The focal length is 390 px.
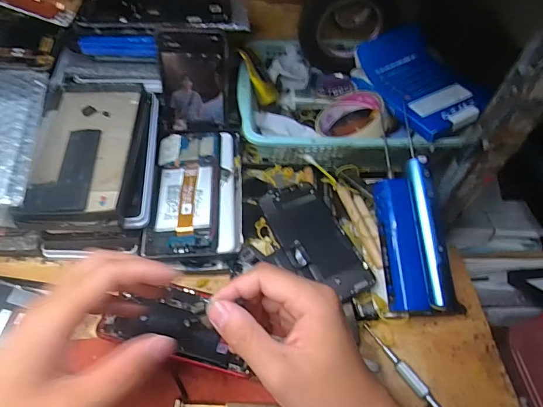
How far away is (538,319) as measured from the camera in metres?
0.444

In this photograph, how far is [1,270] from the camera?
0.396 metres

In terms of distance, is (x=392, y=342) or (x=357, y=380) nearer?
(x=357, y=380)

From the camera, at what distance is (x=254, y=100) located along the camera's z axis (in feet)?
1.613

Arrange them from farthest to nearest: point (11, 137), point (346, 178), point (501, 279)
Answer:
point (501, 279) → point (346, 178) → point (11, 137)

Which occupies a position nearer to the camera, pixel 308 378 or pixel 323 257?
pixel 308 378

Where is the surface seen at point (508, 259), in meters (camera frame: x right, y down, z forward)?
(0.324, 0.077, 0.527)

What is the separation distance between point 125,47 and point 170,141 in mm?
112

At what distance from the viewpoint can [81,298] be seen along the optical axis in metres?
0.224

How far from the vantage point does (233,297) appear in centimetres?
27.0

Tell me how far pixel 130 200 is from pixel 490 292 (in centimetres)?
45.8

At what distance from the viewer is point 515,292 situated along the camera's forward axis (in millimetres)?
491

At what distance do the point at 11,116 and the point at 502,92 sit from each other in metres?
0.436

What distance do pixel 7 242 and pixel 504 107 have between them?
1.560ft

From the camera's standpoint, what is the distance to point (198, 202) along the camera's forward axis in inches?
16.31

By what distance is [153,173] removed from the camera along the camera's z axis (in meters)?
0.418

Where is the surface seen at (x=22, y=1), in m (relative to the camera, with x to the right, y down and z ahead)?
(-0.295, -0.239, 0.457)

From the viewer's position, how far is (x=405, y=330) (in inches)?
14.89

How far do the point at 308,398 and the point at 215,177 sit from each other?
0.853ft

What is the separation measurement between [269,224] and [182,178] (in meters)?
0.110

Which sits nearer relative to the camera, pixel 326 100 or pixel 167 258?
pixel 167 258

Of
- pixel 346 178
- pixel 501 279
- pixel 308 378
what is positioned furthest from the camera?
pixel 501 279

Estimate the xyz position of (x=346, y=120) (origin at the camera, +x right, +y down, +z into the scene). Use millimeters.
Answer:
(98, -109, 502)
